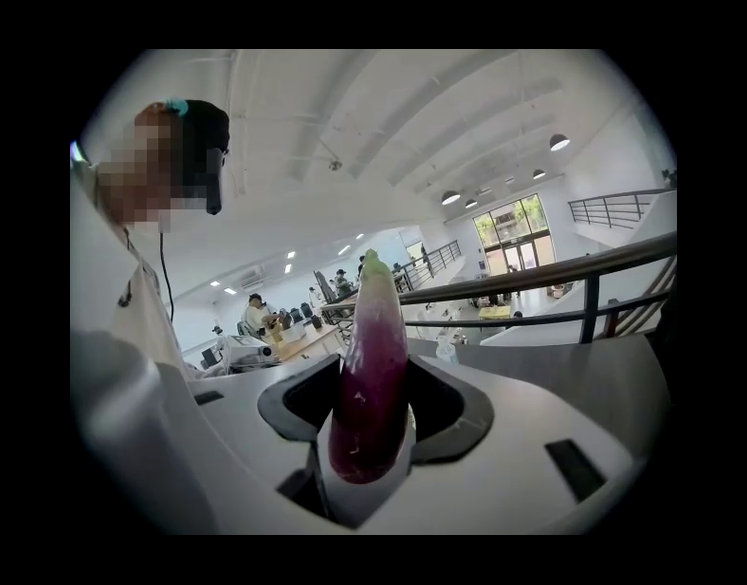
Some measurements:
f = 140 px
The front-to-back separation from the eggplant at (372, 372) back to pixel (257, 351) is 13.0 cm.
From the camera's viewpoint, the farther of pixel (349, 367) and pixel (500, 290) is pixel (500, 290).
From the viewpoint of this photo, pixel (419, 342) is 79.9 cm away.
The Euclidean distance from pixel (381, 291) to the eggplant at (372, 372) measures 5.9 cm.
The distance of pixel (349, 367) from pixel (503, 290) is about 67.3 cm.
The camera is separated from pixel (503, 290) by 47.5 cm.
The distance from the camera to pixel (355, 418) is 8.2 cm.
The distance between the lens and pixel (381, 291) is 11.0 cm.
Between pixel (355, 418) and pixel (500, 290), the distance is 68.0 cm.
